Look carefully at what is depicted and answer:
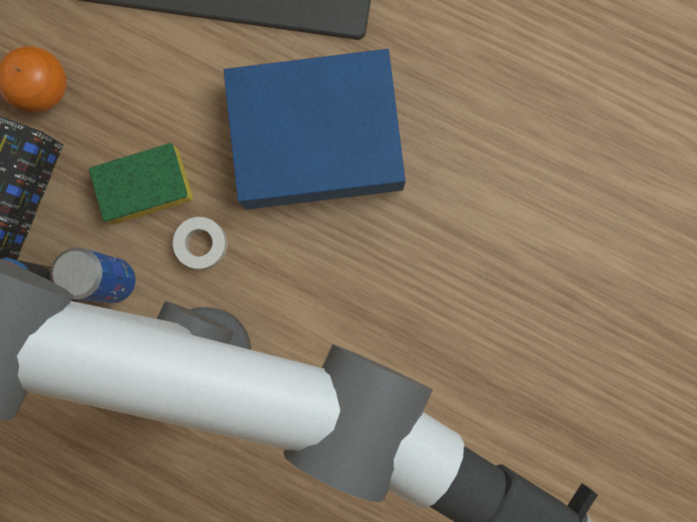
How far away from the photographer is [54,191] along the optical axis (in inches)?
39.61

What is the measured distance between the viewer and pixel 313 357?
98.4 cm

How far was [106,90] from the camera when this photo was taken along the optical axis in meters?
1.014

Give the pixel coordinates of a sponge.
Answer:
(140,184)

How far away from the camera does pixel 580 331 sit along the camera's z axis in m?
0.980

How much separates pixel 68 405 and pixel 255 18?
1.646 ft

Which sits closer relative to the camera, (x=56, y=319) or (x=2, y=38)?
(x=56, y=319)

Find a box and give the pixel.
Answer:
[314, 129]

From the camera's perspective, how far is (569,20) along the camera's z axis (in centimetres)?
100.9

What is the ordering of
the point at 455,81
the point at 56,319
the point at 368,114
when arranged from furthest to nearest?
the point at 455,81 → the point at 368,114 → the point at 56,319

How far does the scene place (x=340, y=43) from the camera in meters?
1.013

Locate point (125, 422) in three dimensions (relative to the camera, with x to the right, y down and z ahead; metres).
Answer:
(-0.256, 0.186, 0.983)

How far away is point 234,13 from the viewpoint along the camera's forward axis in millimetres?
1006

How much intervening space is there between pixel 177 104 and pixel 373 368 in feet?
1.852

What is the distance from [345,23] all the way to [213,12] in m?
0.156

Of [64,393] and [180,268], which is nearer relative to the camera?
[64,393]

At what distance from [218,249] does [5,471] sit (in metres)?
0.354

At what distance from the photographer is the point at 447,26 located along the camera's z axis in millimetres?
1012

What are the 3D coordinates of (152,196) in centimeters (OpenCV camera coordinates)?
(-22.2, -7.4, 96.7)
